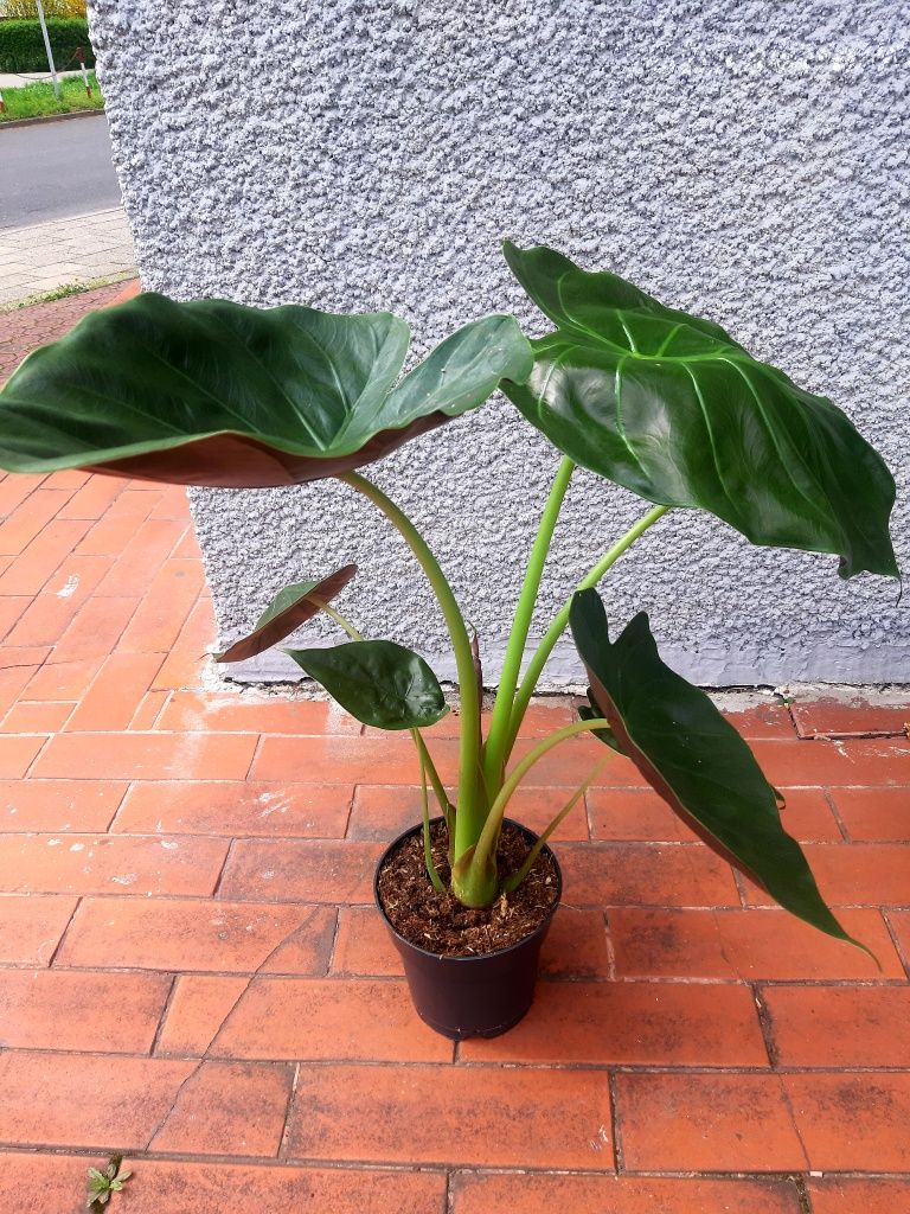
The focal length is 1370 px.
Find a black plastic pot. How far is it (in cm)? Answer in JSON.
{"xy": [472, 978], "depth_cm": 106.0}
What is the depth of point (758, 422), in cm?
83.6
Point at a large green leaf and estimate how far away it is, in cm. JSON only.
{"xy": [696, 417], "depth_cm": 81.6}
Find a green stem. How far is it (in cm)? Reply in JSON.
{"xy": [462, 662], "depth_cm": 96.8}
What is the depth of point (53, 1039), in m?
1.14
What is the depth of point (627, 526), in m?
1.41
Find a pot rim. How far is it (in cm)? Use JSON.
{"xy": [474, 956], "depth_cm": 104.8}
